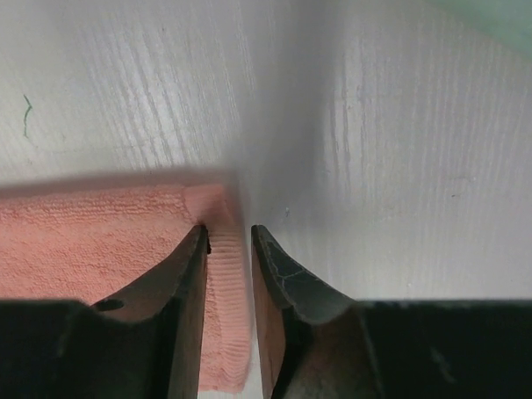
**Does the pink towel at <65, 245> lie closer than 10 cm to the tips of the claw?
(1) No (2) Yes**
2

